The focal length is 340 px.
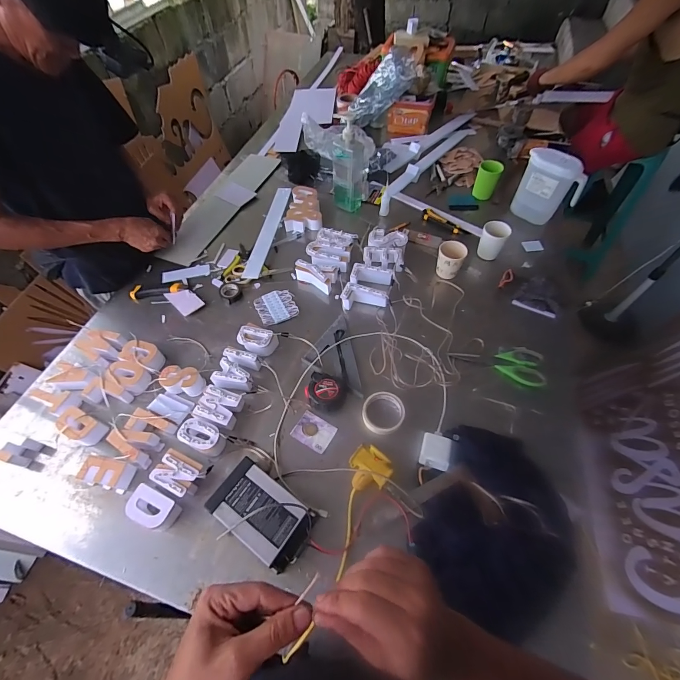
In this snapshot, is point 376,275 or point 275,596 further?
point 376,275

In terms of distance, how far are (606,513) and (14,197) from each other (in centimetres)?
195.5

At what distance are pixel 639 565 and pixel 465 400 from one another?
962 mm

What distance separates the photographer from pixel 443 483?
2.147ft

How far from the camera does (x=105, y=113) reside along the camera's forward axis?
0.92m

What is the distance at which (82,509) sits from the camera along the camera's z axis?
2.201 feet

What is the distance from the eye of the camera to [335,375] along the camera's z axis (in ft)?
2.60

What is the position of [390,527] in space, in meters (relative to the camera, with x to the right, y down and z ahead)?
(0.092, 0.346, 0.631)

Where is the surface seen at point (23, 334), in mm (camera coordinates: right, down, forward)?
(-1241, -23, 1342)

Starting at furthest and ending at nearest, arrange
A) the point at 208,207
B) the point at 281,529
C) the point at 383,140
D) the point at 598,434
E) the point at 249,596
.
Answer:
the point at 383,140 > the point at 598,434 > the point at 208,207 > the point at 281,529 > the point at 249,596

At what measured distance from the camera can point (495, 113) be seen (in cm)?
161.8

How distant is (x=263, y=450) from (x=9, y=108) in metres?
0.88

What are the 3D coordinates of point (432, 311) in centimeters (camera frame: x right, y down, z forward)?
(24.5, -7.4, 91.1)

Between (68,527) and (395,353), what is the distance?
0.75 m

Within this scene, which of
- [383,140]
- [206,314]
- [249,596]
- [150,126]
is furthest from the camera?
[150,126]

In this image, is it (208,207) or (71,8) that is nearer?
(71,8)

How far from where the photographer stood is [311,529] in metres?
0.63

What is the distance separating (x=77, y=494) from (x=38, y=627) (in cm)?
99.1

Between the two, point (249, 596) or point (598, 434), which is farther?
point (598, 434)

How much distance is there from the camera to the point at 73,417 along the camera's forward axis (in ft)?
2.40

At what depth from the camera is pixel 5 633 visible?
117.9cm

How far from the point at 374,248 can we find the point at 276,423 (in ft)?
1.86

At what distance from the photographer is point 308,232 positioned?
1.11m
